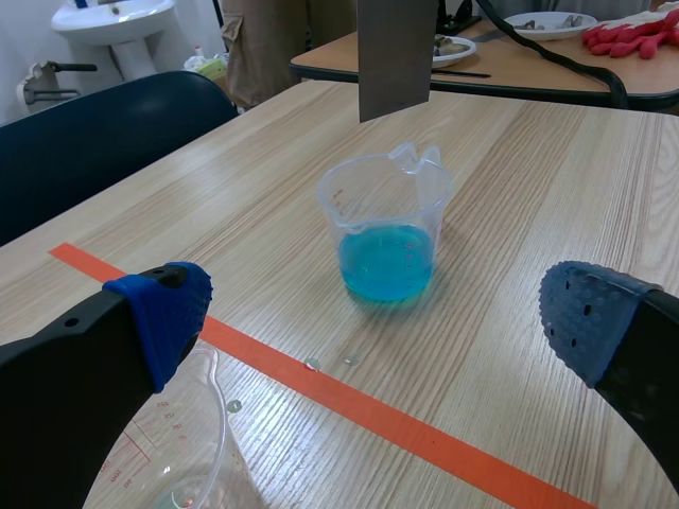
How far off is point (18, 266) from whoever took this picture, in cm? approx. 41.4 cm
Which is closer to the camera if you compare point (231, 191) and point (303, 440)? point (303, 440)
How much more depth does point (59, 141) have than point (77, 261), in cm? approx. 14.2 cm
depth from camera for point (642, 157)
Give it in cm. approx. 44.6 cm
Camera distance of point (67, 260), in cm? approx. 41.5 cm
